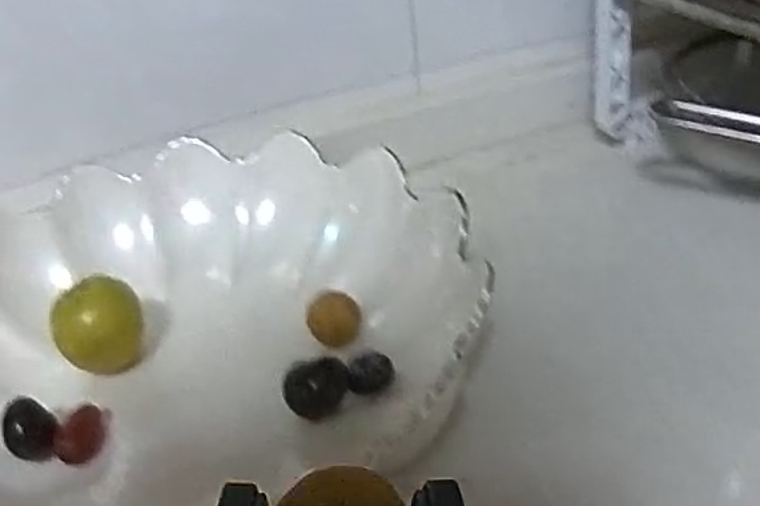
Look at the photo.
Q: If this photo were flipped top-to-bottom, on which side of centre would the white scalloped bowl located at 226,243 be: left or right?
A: left
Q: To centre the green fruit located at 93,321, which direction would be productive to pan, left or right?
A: left
